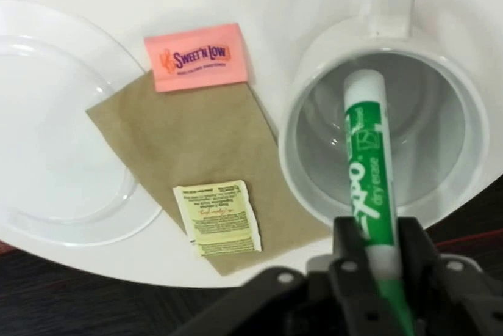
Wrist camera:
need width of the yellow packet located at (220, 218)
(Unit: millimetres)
56 millimetres
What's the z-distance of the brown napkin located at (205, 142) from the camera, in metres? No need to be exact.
0.31 metres
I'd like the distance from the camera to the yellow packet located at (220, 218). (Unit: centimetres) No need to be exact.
34 centimetres
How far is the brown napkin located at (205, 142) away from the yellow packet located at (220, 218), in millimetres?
62 millimetres
